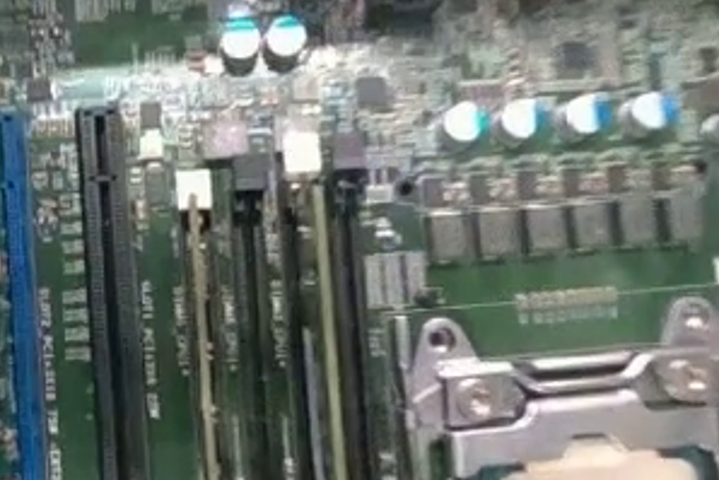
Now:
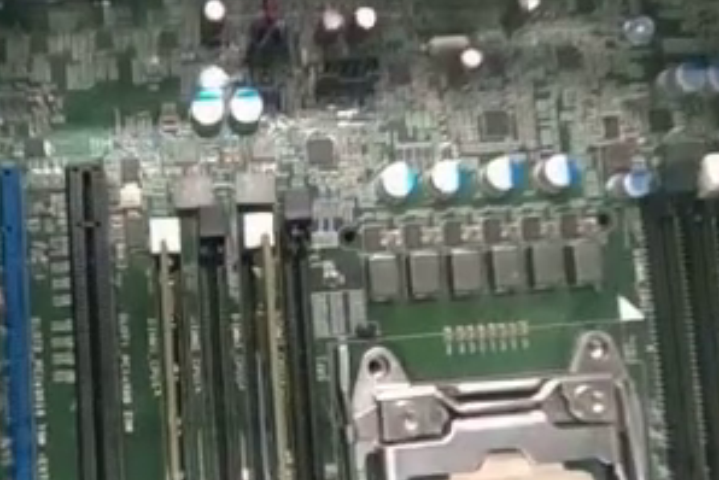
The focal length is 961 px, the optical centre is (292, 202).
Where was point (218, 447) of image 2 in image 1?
[258, 435]
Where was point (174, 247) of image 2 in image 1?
[205, 202]
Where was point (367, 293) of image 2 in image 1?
[428, 255]
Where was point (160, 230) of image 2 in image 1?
[188, 183]
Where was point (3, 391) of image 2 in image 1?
[6, 375]
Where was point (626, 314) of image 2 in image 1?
out of view
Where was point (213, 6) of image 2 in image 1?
out of view
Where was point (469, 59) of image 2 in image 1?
out of view
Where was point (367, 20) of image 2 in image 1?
out of view
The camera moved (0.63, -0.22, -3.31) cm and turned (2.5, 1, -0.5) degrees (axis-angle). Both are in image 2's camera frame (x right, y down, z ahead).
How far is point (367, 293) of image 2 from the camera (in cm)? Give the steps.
Same point in image 1: (428, 255)
Lens distortion: small
Without the rotation = (428, 255) rotated by (-2.5, -1, 0.5) degrees = (411, 298)
Disparity in x = 411 − 367 = 44 px
Pixels from centre = 411 − 292 = 119 px
Depth = (focal length × move right − pixels from centre × move ahead) / disparity = (961 × 0.63 − 119 × (-3.31)) / 44 = (605.43 − (-393.89)) / 44 = 999.32 / 44 = 22.7 cm
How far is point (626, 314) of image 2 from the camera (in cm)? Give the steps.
Same point in image 1: out of view, so can't triangulate
Estimated depth ≈ 24.2 cm
